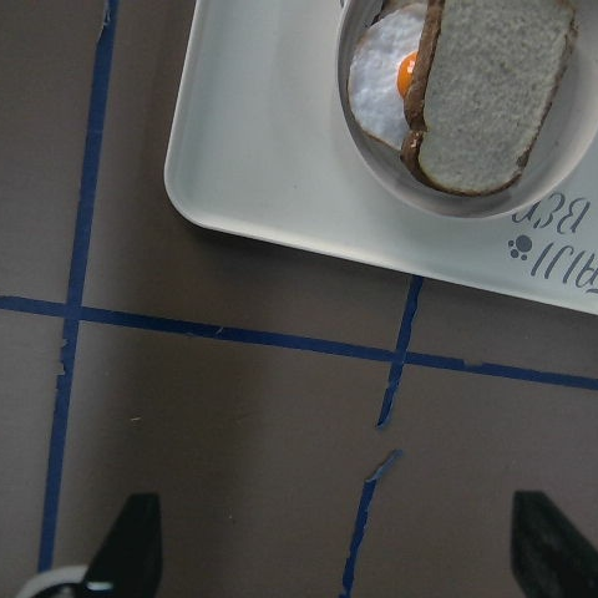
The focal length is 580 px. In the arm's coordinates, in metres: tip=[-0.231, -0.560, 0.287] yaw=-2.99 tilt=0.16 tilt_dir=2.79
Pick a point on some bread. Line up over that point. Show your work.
Bread: at (491, 61)
Where the gripper would land: (247, 306)
Error right in the image ≈ 0.138 m
Error up in the image ≈ 0.162 m
Image right, in the arm's axes = (cos(yaw), sin(yaw)) = (cos(-2.99), sin(-2.99)) = (-0.989, -0.151)
Image up, in the arm's axes = (-sin(yaw), cos(yaw)) = (0.151, -0.989)
Move = error right · image right + error up · image up = 0.138 · (-0.989, -0.151) + 0.162 · (0.151, -0.989) = (-0.112, -0.181) m
Target = tip + move = (-0.231, -0.560) + (-0.112, -0.181) = (-0.343, -0.741) m
Length of the move = √((-0.112)² + (-0.181)²) = 0.213 m
Already lined up (within 0.02 m)? 0.213 ≥ 0.02, so no
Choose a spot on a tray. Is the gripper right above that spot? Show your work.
Tray: at (264, 165)
Where the gripper would land: (247, 306)
Error right in the image ≈ 0.014 m
Error up in the image ≈ 0.107 m
Image right, in the arm's axes = (cos(yaw), sin(yaw)) = (cos(-2.99), sin(-2.99)) = (-0.989, -0.151)
Image up, in the arm's axes = (-sin(yaw), cos(yaw)) = (0.151, -0.989)
Move = error right · image right + error up · image up = 0.014 · (-0.989, -0.151) + 0.107 · (0.151, -0.989) = (0.002, -0.108) m
Target = tip + move = (-0.231, -0.560) + (0.002, -0.108) = (-0.229, -0.668) m
Length of the move = √(0.002² + (-0.108)²) = 0.108 m
Lined up (within 0.02 m)? 0.108 ≥ 0.02, so no
